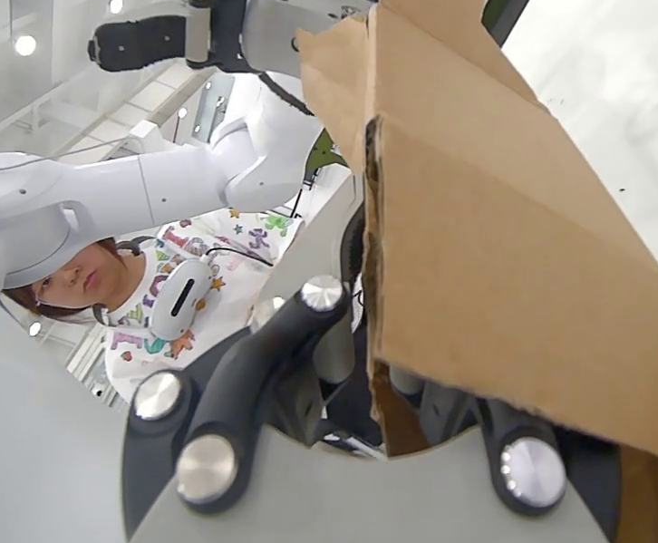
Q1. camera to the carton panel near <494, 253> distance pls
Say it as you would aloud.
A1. Seven centimetres.

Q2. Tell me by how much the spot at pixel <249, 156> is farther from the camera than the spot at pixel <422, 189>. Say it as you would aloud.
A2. Forty-four centimetres.

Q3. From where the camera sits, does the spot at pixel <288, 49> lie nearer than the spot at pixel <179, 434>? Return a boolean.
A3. False

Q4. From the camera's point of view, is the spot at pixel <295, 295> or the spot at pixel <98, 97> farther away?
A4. The spot at pixel <98, 97>.

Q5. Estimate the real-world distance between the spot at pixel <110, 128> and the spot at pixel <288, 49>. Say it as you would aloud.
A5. Six hundred thirty centimetres.

